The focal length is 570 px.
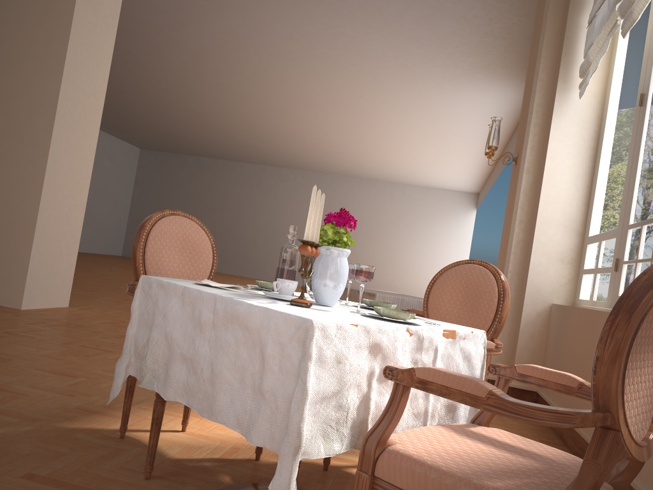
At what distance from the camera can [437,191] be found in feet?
61.8

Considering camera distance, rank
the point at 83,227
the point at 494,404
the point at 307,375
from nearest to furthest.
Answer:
the point at 494,404 < the point at 307,375 < the point at 83,227

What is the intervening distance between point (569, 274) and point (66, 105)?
4484 millimetres

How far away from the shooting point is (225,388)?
54.2 inches

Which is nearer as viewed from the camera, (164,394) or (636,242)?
(164,394)

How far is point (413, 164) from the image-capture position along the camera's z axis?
51.6ft

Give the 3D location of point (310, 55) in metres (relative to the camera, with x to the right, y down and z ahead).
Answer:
(-0.24, -3.05, 8.77)

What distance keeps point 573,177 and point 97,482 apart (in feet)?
12.4

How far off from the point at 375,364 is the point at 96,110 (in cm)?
506

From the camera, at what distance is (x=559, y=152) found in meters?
4.25

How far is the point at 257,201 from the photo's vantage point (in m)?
19.9

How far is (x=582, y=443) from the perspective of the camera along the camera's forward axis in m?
2.98

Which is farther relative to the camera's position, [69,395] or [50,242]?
[50,242]

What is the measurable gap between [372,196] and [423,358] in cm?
1787

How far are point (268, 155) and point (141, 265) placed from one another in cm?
1600

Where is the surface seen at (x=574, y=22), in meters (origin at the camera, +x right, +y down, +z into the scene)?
(1.88, -1.74, 4.29)

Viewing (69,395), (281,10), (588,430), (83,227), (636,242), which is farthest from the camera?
(83,227)

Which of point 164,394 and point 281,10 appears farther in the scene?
point 281,10

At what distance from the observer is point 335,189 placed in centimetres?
1944

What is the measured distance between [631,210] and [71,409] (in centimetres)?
311

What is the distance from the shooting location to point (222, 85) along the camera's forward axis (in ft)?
36.5

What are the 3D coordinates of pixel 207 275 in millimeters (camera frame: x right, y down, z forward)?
(-517, 102, 2460)

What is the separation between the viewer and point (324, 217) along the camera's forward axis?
19463mm
